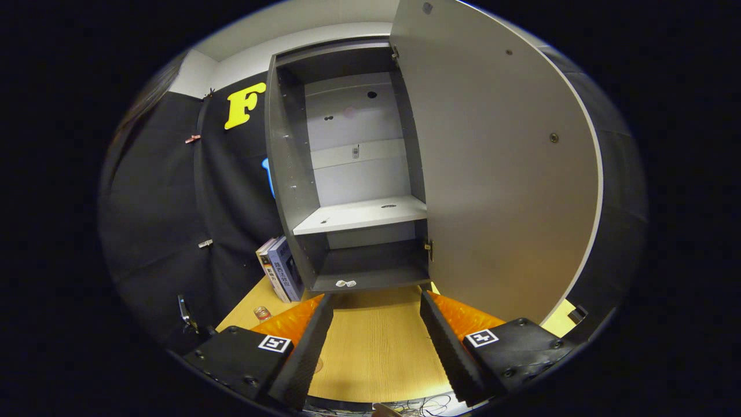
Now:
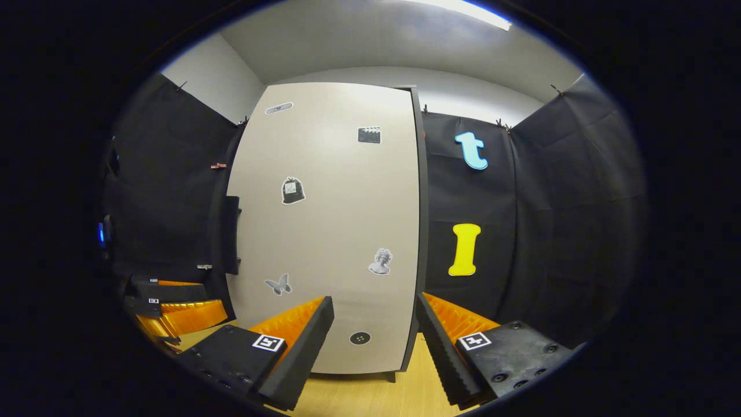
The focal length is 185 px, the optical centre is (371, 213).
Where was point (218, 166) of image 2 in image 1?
[193, 139]
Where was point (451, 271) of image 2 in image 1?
hidden
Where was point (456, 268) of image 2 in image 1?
hidden
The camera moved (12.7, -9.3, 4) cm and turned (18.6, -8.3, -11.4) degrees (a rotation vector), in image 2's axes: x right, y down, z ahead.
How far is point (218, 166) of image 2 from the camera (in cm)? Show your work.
Match in image 1: (193, 139)
Lens distortion: too large to triangulate
Depth ≈ 78.6 cm
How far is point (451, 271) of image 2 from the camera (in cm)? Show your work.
Match in image 1: hidden, so can't triangulate
Depth ≈ 76.6 cm
